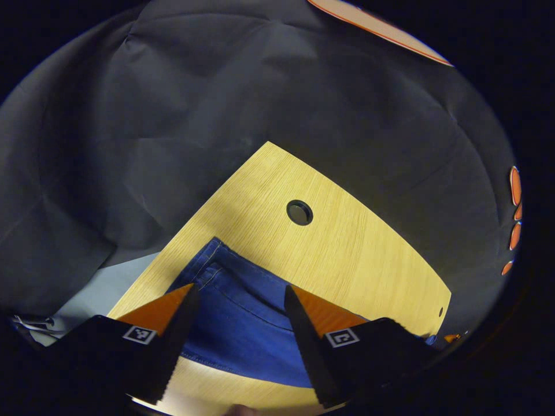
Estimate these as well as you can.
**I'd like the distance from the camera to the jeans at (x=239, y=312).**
Close to 16.9 centimetres.

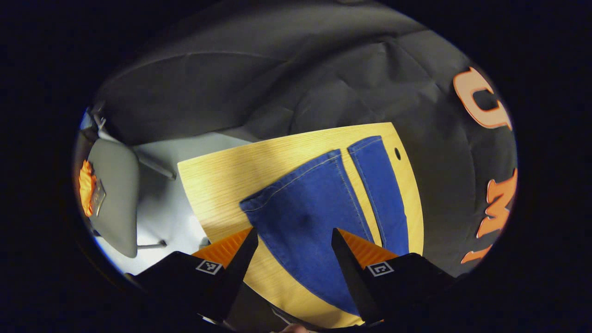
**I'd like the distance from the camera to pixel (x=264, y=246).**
Close to 16.5 centimetres.

